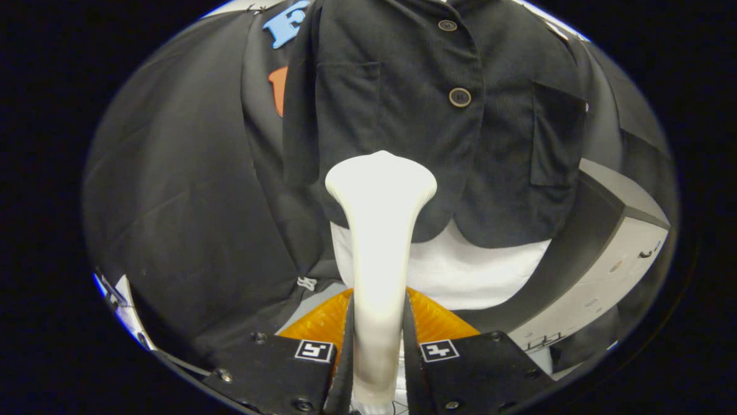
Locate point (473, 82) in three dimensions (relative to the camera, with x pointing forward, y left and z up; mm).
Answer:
(149, -107, 153)

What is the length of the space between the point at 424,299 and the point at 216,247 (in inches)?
36.16

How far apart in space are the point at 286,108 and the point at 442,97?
210mm

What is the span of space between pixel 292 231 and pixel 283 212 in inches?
6.01

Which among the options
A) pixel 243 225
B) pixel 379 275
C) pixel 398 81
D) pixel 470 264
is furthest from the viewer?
pixel 243 225

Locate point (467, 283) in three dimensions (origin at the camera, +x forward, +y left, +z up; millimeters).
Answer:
(262, -150, -134)

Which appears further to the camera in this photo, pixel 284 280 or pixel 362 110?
pixel 284 280

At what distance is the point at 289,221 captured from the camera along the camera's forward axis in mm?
1002

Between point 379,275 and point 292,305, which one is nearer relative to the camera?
point 379,275

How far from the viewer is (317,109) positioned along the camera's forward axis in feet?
0.701

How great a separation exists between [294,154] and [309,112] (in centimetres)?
7.3

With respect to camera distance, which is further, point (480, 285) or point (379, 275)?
point (480, 285)

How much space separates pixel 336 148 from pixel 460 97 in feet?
0.515

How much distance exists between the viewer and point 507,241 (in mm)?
212

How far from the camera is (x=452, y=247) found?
0.252m

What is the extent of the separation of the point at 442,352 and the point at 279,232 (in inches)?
43.76

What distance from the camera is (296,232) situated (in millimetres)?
1061

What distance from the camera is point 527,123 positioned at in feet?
0.499

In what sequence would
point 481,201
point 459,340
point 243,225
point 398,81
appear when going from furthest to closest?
1. point 243,225
2. point 481,201
3. point 398,81
4. point 459,340

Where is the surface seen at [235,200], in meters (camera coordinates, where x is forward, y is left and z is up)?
(0.741, 0.585, 0.035)

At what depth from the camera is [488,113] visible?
0.163m

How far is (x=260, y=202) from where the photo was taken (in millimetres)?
872

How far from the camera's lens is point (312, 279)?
132.3 cm
